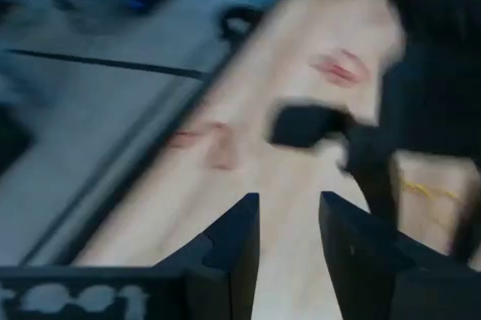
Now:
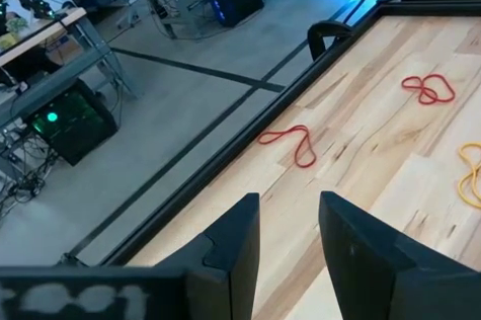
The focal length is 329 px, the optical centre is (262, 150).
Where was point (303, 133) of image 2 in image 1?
[220, 131]
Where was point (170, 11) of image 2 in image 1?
[76, 3]
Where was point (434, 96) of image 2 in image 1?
[348, 76]
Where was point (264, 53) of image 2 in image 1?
[186, 39]
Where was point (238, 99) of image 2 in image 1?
[161, 92]
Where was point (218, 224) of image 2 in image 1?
on the gripper
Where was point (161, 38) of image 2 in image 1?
[69, 34]
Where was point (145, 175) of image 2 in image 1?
[74, 188]
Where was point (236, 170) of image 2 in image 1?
[153, 184]
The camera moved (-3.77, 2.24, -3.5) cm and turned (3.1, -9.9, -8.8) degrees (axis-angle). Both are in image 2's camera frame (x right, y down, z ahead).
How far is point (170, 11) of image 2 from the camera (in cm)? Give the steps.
Same point in image 1: (76, 3)
Lens distortion: small
Corrected for the turn = (76, 3) rotated by (-3.1, 9.9, 8.8) degrees = (168, 13)
Disparity in x = 168 - 170 = -2 px, too small to triangulate
Depth: about 379.0 cm
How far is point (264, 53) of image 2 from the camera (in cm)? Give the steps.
Same point in image 1: (186, 39)
Lens distortion: small
Corrected for the turn = (186, 39) rotated by (-3.1, 9.9, 8.8) degrees = (260, 55)
Disparity in x = 260 - 264 = -4 px, too small to triangulate
Depth: about 279.8 cm
